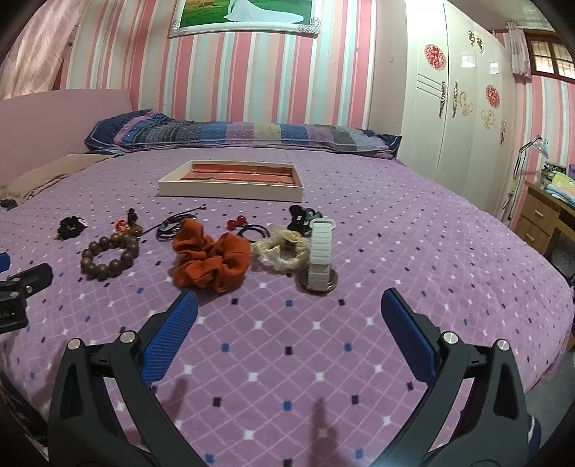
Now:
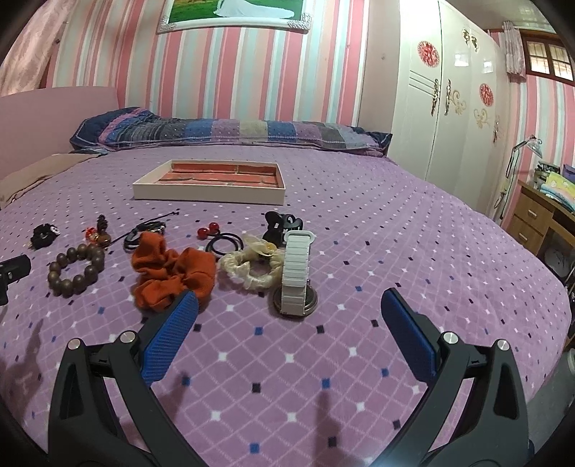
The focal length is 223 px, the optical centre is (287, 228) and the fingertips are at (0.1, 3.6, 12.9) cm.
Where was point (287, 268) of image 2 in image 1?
[314, 249]
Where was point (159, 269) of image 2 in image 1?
[199, 251]
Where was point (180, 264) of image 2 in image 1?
[218, 248]
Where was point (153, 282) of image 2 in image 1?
[194, 263]
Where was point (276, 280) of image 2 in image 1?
[302, 262]
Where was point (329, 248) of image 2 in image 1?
[345, 239]
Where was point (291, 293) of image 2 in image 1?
[317, 270]
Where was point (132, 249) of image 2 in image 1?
[166, 237]
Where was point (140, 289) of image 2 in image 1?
[181, 269]
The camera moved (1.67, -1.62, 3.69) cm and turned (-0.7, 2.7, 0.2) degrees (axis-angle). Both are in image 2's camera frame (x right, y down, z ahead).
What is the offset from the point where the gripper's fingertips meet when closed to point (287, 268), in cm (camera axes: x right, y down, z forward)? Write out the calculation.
In image 1: (314, 249)
Lens distortion: small
Corrected for the turn = (314, 249) rotated by (0.7, -2.7, -0.2) degrees = (303, 246)
Shift in y = 246 - 268 = -22 px
Pixels from centre = 246 - 228 = 18 px
Depth = (focal length * move down - pixels from centre * move ahead) / shift = (223 * (-1.62) - 18 * 3.69) / (-22) = (-361.26 - 66.42) / (-22) = -427.68 / (-22) = 19.4 cm
Right of the camera = (x - centre x) * depth / focal length = (287 - 287) * 19.4 / 223 = 0.0 cm
Down from the camera = (y - centre y) * depth / focal length = (268 - 228) * 19.4 / 223 = 3.5 cm
Offset = (right, down, depth) - fingertips = (0.0, 3.5, 19.4) - (0.1, 3.6, 12.9) = (-0.1, -0.1, 6.5) cm
Would closing now pinch that exact spot? no
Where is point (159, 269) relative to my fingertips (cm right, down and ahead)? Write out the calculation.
In image 1: (199, 251)
Lens distortion: too large to triangulate
Depth by eye ≈ 18.0 cm
Right of the camera ≈ -11.9 cm
Down from the camera ≈ 3.8 cm
Offset = (right, down, depth) - fingertips = (-11.9, 3.8, 18.0) - (0.1, 3.6, 12.9) = (-12.0, 0.2, 5.1) cm
Would closing now pinch that exact spot? no
